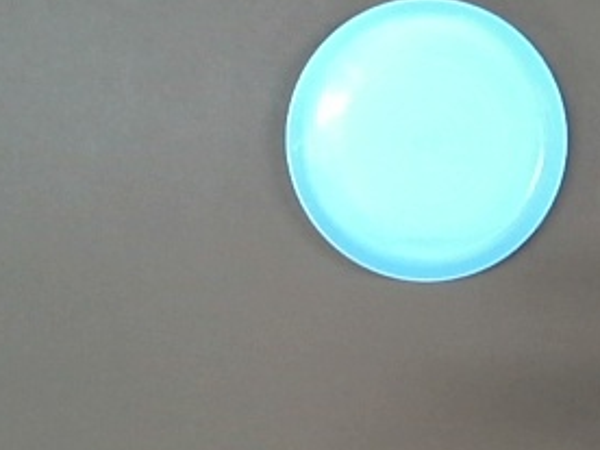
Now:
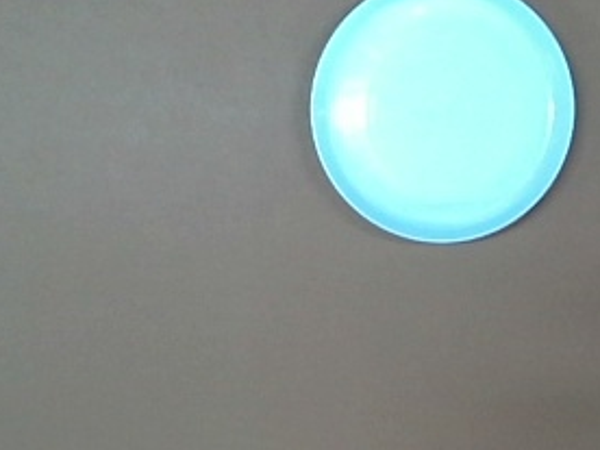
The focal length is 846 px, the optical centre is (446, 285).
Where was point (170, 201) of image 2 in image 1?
[129, 219]
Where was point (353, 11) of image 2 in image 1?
[338, 29]
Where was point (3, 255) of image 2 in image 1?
out of view
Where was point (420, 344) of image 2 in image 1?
[390, 384]
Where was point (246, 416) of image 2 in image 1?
out of view
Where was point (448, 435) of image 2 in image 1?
out of view
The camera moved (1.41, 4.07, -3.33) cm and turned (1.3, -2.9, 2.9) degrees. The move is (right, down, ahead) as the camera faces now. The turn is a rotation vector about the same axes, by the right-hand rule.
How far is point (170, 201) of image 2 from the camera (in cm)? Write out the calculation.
Match in image 1: (129, 219)
Lens distortion: small
With the camera's turn undone = (129, 219) rotated by (-1.3, 2.9, -2.9) degrees = (175, 254)
Shift in y = 254 - 201 = 53 px
Pixels from centre = 254 - 285 = -31 px
Depth = (focal length * move down - pixels from centre * move ahead) / shift = (846 * 4.07 - (-31) * (-3.33)) / 53 = (3443.22 - 103.23) / 53 = 3339.99 / 53 = 63.0 cm
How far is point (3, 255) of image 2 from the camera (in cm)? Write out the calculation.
Match in image 1: out of view, so can't triangulate
Depth ≈ 62.5 cm
